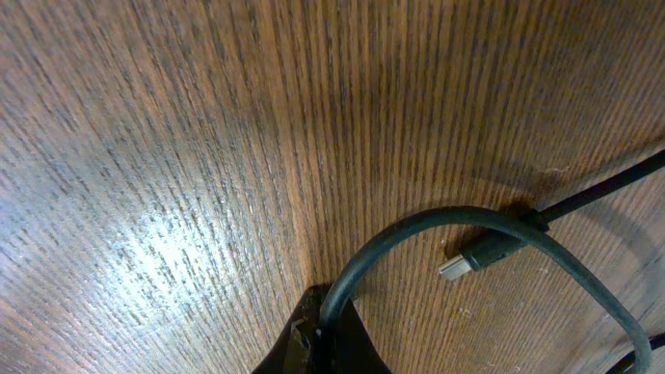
What's the distance from my viewpoint to pixel x=193, y=139?
A. 0.097 metres
B. 0.064 metres
B. 0.064 metres
From where this photo was taken, how far away is pixel x=364, y=76?
A. 0.021 metres
B. 0.061 metres
C. 0.036 metres
D. 0.012 metres
B. 0.061 metres
camera to pixel x=275, y=111 distance pls
A. 0.041 metres
B. 0.063 metres
B. 0.063 metres
Distance, pixel x=309, y=75 to pixel x=275, y=111 in meters?
0.009 metres
